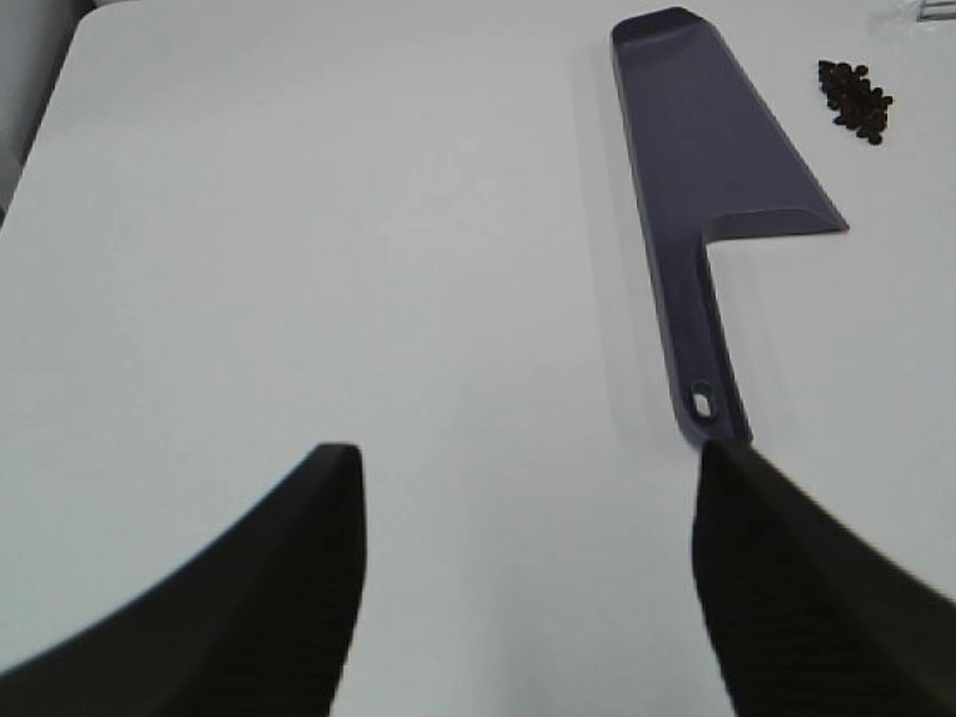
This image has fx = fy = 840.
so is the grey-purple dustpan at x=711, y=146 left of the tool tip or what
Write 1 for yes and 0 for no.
0
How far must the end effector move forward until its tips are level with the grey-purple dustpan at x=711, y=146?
Looks like 41.9 centimetres.
